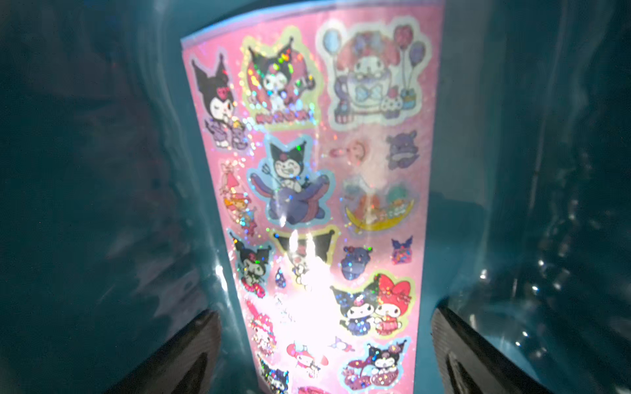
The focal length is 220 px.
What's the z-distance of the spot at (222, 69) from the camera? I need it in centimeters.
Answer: 7.0 cm
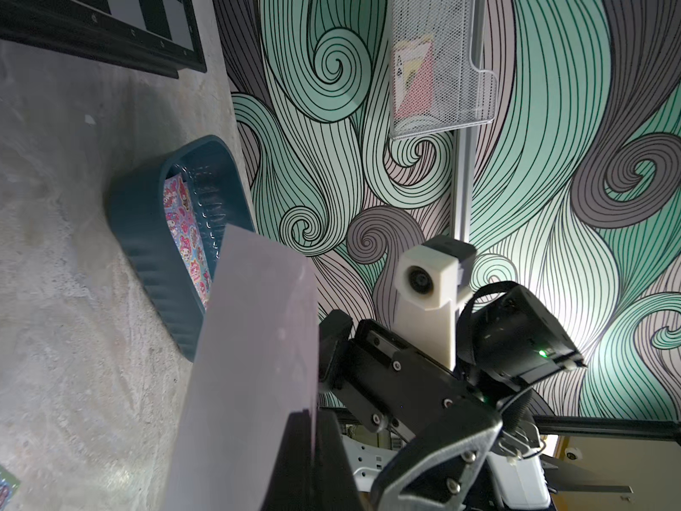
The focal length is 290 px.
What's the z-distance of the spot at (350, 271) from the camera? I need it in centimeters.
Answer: 68.8 cm
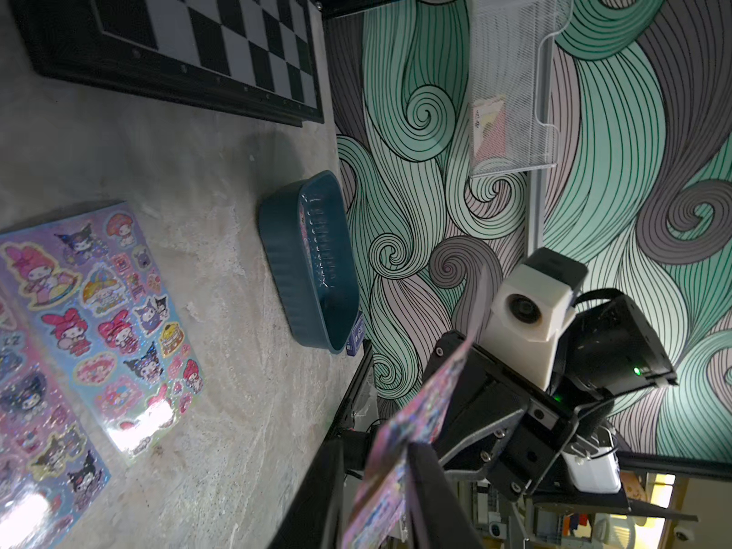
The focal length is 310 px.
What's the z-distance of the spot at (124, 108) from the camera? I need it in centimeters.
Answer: 24.4 cm
